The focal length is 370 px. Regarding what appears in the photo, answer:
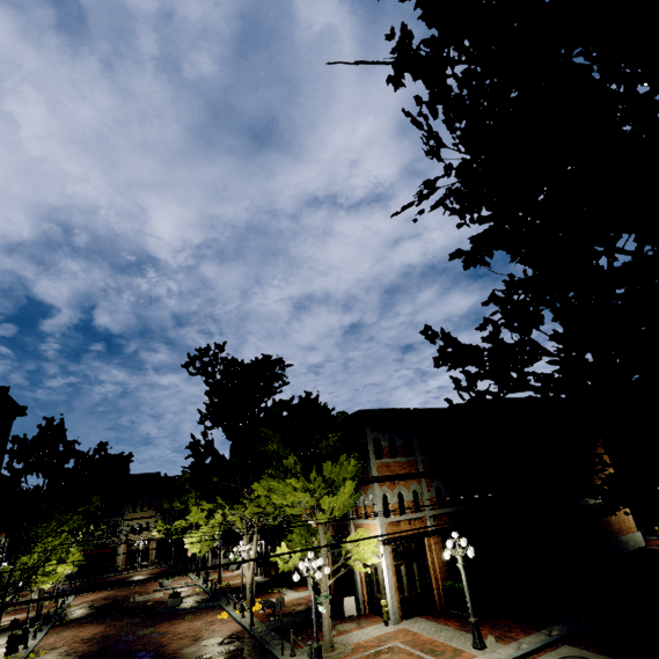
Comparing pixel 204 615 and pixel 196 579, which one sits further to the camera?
pixel 196 579

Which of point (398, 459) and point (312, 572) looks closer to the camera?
point (312, 572)

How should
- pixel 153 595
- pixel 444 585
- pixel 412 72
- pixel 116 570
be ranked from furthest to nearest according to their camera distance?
1. pixel 116 570
2. pixel 153 595
3. pixel 444 585
4. pixel 412 72

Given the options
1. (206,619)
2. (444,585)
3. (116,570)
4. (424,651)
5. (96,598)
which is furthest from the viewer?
(116,570)

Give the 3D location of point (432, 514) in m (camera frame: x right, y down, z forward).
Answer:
(5.54, 9.97, 19.68)

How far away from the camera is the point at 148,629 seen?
21.4 metres

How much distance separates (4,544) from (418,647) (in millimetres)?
33923

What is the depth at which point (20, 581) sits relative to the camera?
20.2 metres

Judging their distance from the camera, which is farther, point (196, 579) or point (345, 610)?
point (196, 579)

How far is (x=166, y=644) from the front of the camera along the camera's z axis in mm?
18483

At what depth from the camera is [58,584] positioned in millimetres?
33129

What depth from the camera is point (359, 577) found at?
19524 millimetres

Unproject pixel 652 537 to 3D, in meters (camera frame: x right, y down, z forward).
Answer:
(24.47, 15.86, 27.53)

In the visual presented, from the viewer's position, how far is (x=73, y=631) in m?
23.1

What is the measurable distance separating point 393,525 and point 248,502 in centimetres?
956

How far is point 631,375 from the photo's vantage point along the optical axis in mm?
2069

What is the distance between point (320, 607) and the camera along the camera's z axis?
1341 centimetres

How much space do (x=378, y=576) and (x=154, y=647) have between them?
11419mm

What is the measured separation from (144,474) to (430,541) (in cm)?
5114

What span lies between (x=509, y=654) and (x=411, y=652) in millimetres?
3398

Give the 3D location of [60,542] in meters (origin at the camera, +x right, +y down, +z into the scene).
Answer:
(-14.29, 11.44, 20.02)

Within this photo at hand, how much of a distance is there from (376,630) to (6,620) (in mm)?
30259

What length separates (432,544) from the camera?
18.9m
